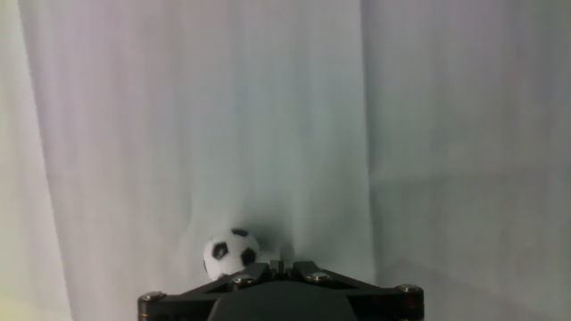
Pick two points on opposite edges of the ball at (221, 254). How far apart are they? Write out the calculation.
Physical span ≈ 3.5 cm
Edge pixels: (203, 264), (254, 239)
Span in pixels = √((254 - 203)² + (264 - 239)²) = 57 px
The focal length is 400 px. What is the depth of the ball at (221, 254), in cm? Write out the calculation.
Depth = focal length · physical span / span in pixels = 400 · 3.5 / 57 = 24.6 cm
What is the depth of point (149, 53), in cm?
25.4
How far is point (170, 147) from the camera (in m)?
0.26
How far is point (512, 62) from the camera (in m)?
0.23
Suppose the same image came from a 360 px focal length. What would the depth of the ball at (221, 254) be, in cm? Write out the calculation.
Depth = focal length · physical span / span in pixels = 360 · 3.5 / 57 = 22.1 cm
